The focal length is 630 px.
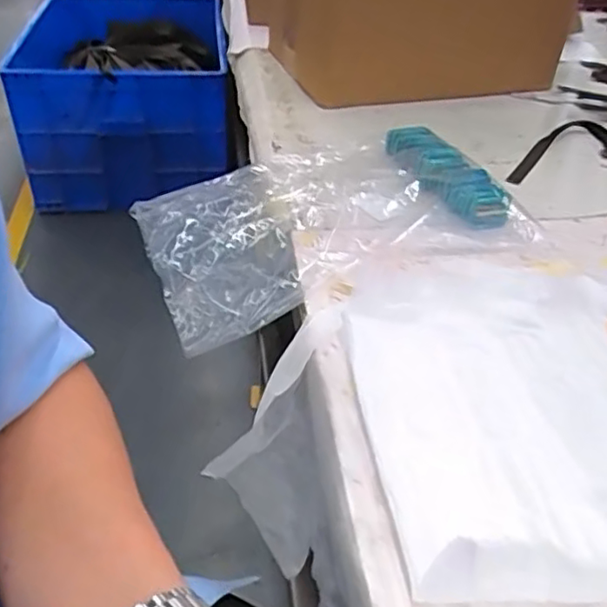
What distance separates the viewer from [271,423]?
49.7cm

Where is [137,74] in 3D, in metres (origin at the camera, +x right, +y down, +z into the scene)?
(-0.497, -0.687, 1.895)

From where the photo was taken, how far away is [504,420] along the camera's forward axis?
43.1 centimetres

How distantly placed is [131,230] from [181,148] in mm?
363

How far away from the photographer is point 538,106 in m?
0.913

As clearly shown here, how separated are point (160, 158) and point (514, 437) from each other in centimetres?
174.7

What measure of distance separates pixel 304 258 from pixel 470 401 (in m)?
0.196

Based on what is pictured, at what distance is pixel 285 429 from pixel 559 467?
0.694 feet

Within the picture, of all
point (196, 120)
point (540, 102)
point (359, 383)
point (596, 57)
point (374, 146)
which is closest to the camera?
point (359, 383)

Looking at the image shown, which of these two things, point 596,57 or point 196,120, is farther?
point 196,120

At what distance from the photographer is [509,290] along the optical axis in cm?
51.9

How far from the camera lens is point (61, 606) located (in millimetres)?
248

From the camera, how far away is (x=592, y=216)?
2.150 ft

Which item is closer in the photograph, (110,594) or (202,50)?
(110,594)

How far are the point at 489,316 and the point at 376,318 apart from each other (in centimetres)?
9.4

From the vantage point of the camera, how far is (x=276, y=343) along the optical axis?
4.341ft

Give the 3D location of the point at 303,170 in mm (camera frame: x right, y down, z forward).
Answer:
(1, -144, 681)

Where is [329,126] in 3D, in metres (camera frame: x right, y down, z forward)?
(0.032, -0.220, 0.785)

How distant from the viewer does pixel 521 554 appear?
0.298 metres

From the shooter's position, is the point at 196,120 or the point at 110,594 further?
the point at 196,120

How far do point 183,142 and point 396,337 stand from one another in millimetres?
1573

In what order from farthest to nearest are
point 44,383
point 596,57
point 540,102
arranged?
point 596,57
point 540,102
point 44,383

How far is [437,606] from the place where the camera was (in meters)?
0.324
